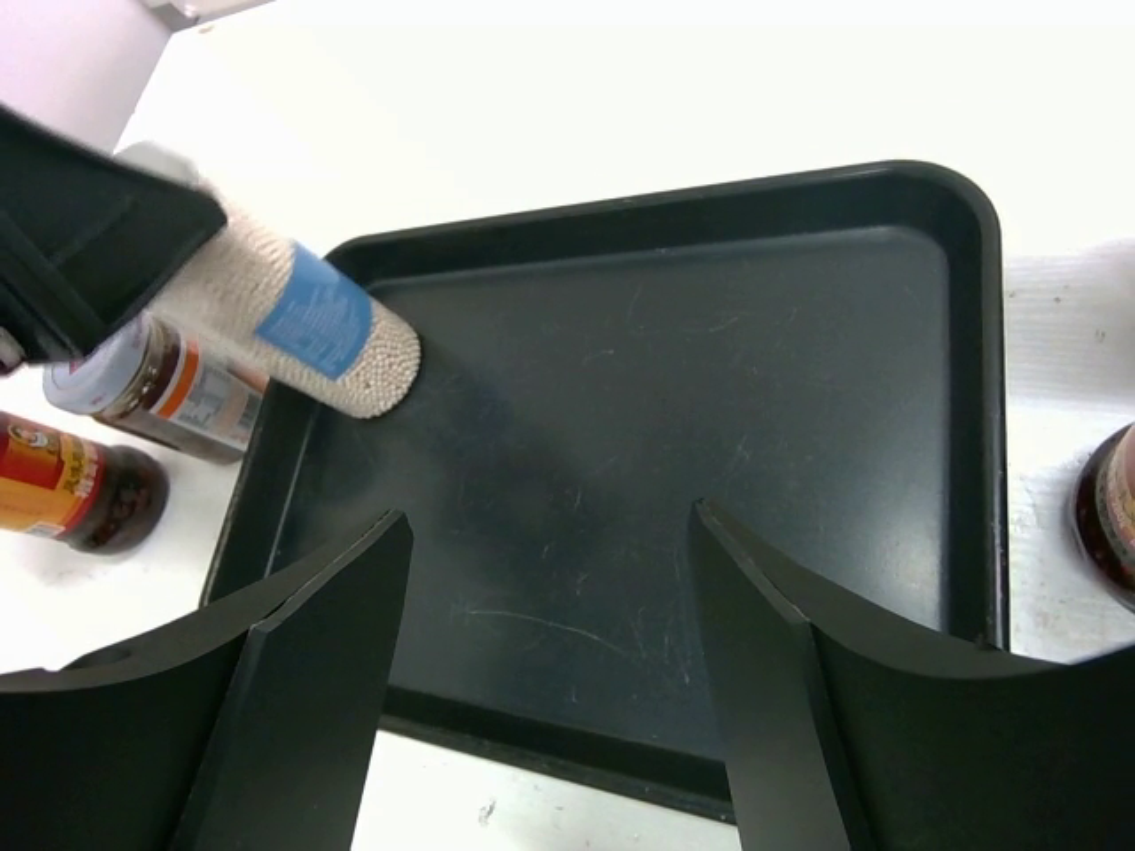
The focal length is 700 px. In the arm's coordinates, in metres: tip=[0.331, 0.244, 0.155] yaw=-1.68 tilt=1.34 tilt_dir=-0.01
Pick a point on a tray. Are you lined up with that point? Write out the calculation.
Tray: pixel (774, 346)
Going straight down, the gripper lands at: (715, 623)
Gap right in the image ≈ 0.037 m
Gap up in the image ≈ 0.108 m
Image right, in the arm's axes = (cos(yaw), sin(yaw)) = (cos(-1.68), sin(-1.68)) = (-0.109, -0.994)
Image up, in the arm's axes = (-sin(yaw), cos(yaw)) = (0.994, -0.109)
Move = gap right × image right + gap up × image up = 0.037 × (-0.109, -0.994) + 0.108 × (0.994, -0.109) = (0.103, -0.049) m
New position = tip + move = (0.331, 0.244) + (0.103, -0.049) = (0.434, 0.195) m
Length of the move = √(0.103² + (-0.049)²) = 0.114 m
Lined up (within 0.02 m)? 0.114 ≥ 0.02, so no
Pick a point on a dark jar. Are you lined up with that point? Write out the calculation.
Dark jar: pixel (89, 495)
Going straight down, the gripper lands at: (715, 623)
Gap right in the image ≈ -0.327 m
Gap up in the image ≈ 0.091 m
Image right, in the arm's axes = (cos(yaw), sin(yaw)) = (cos(-1.68), sin(-1.68)) = (-0.109, -0.994)
Image up, in the arm's axes = (-sin(yaw), cos(yaw)) = (0.994, -0.109)
Move = gap right × image right + gap up × image up = -0.327 × (-0.109, -0.994) + 0.091 × (0.994, -0.109) = (0.126, 0.315) m
New position = tip + move = (0.331, 0.244) + (0.126, 0.315) = (0.457, 0.559) m
Length of the move = √(0.126² + 0.315²) = 0.339 m
Lined up (within 0.02 m)? 0.339 ≥ 0.02, so no
